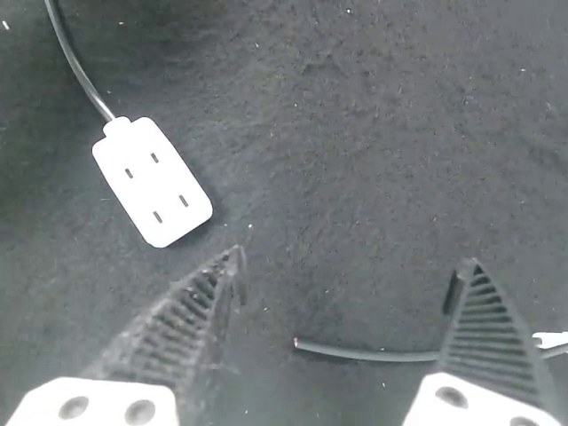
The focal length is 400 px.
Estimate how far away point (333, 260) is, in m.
0.194
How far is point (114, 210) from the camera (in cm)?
17.8
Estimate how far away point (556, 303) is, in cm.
21.8
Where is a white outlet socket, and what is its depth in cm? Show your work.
Location: (153, 180)
Opposite edges: (112, 121), (186, 232)
Apparent size = sqrt((186 - 112)**2 + (232 - 121)**2) = 133 px
True size ~ 5.8 cm
Depth = focal length * true size / apparent size = 400 * 5.8 / 133 = 17.4 cm
